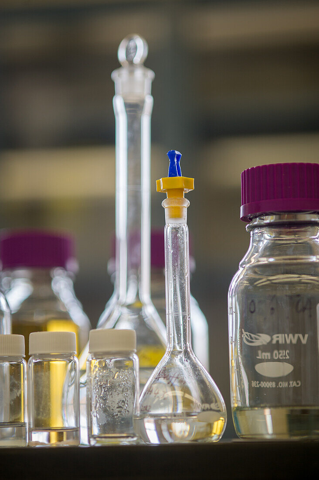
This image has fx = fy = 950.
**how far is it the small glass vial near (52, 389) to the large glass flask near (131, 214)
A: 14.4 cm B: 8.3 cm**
A

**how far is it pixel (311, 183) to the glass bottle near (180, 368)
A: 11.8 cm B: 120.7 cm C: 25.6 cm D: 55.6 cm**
A

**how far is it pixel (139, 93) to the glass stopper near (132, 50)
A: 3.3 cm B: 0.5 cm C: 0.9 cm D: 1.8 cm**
A

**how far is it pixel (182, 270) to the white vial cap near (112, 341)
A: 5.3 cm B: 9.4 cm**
A

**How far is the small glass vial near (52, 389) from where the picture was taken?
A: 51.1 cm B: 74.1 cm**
A

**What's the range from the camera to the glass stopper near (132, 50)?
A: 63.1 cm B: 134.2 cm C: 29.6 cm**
A

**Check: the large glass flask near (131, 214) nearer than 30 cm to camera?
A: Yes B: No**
B

